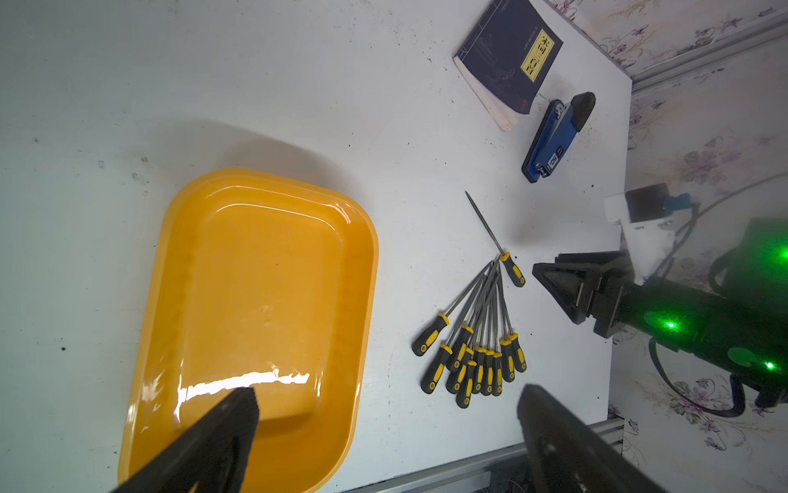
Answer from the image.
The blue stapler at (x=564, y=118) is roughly 5.9 cm across.
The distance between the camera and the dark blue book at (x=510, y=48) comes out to 41.9 cm.
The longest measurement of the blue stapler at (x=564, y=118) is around 15.4 cm.
